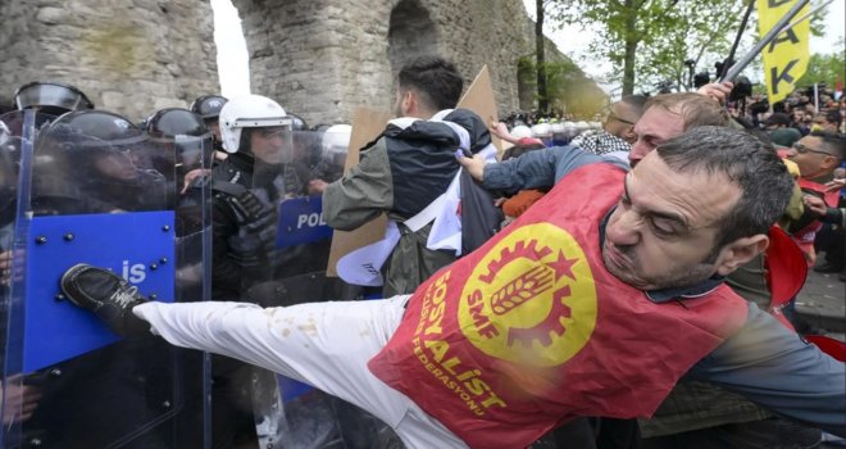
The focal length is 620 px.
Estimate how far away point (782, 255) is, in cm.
171.9
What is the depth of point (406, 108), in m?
2.399
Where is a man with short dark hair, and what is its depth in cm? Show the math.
Position in the image: (408, 169)
Opposite edges: (385, 293), (444, 59)
Size in pixels = sqrt((444 - 385)**2 + (293 - 59)**2) = 241 px
Physical size ~ 80.9 cm
Depth = focal length * physical size / size in pixels = 620 * 80.9 / 241 = 208.1 cm
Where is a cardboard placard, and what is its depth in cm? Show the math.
Position in the image: (372, 130)
Opposite edges: (326, 273), (485, 66)
Size in pixels = sqrt((485 - 326)**2 + (273 - 66)**2) = 261 px
Physical size ~ 97.1 cm
Depth = focal length * physical size / size in pixels = 620 * 97.1 / 261 = 230.7 cm
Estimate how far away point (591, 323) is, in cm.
124.9
